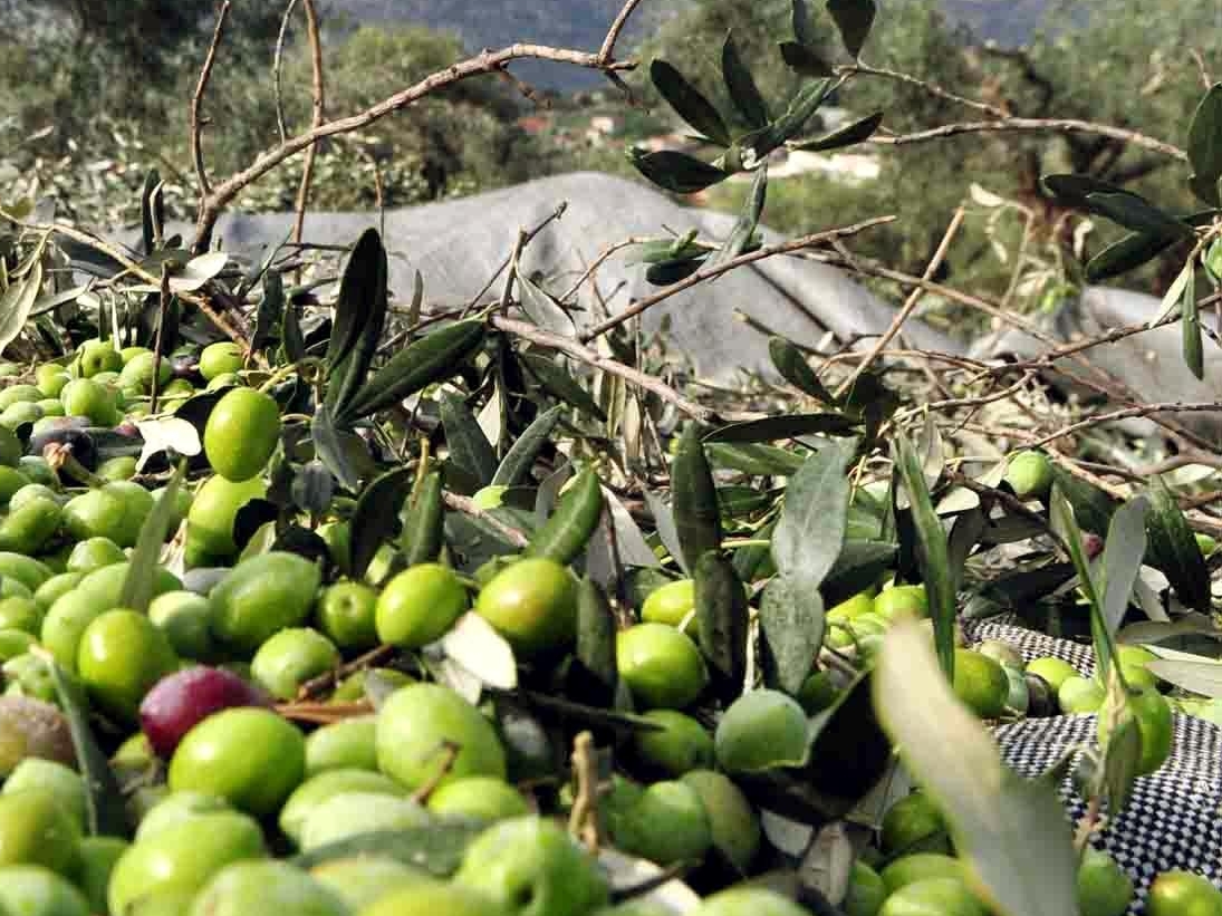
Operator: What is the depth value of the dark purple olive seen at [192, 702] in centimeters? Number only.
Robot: 36.9
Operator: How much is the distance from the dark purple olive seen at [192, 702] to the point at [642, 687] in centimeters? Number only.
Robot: 7.9
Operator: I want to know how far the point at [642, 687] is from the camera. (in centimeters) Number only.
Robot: 39.3
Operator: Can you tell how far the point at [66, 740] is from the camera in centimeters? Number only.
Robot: 36.8
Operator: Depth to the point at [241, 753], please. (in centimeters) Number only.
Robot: 35.0
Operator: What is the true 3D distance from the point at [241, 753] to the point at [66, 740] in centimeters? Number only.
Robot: 3.4
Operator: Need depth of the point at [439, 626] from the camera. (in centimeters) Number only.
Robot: 39.2
